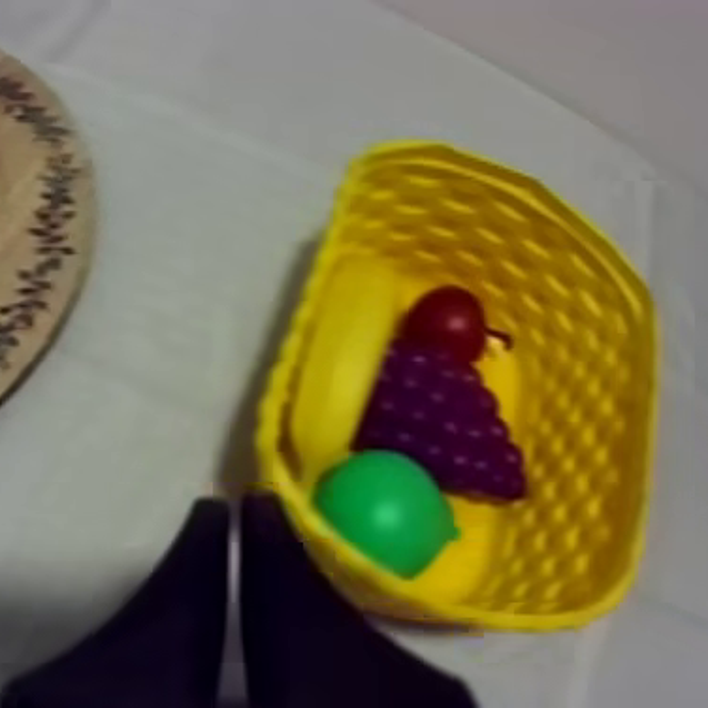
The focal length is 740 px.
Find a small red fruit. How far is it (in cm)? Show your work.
Position in the image: (443, 321)
Edges: (448, 352), (466, 290)
Span in pixels = √((466 - 448)² + (352 - 290)²) = 65 px
True span ≈ 3.5 cm
Distance = focal length × true span / span in pixels = 740 × 3.5 / 65 = 39.8 cm
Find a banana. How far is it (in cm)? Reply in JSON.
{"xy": [341, 358], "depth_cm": 33.2}
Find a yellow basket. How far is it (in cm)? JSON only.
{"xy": [560, 321], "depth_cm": 39.0}
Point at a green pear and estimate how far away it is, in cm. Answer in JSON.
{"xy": [386, 513], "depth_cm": 30.8}
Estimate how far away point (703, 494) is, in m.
0.424
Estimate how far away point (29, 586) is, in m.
0.309
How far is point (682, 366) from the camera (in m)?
0.463
